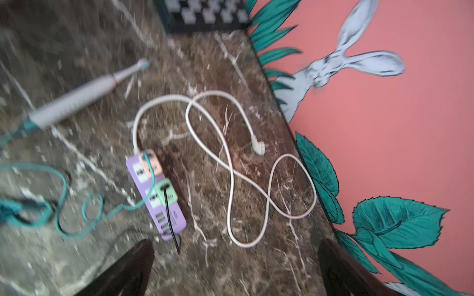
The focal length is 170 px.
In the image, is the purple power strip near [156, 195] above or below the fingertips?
Above

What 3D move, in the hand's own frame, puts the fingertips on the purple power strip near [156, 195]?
Left: 14.8 centimetres, down: 11.6 centimetres and forward: 17.9 centimetres

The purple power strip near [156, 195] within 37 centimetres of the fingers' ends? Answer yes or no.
Yes

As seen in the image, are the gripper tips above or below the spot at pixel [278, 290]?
Above

